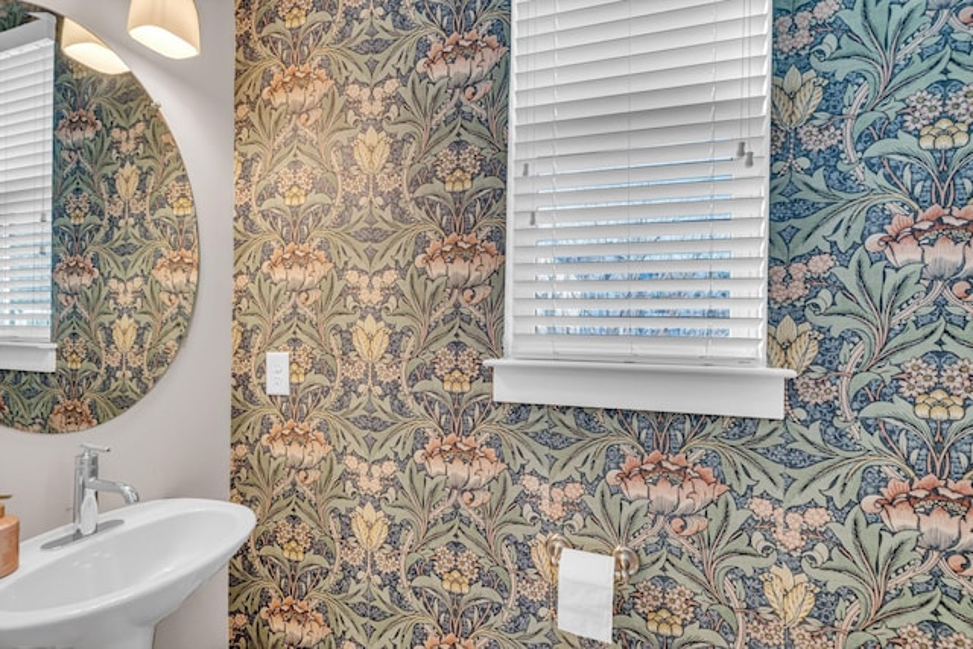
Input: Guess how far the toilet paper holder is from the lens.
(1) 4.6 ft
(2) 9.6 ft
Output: 1
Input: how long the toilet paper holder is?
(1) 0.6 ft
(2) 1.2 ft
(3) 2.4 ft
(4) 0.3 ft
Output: 1
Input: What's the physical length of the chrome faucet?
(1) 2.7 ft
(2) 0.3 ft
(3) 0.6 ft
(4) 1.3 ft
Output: 3
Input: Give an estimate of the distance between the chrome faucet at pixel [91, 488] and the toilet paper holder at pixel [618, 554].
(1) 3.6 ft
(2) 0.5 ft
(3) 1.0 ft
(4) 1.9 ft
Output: 1
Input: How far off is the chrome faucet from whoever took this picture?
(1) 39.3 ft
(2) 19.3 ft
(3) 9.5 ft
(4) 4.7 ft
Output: 4
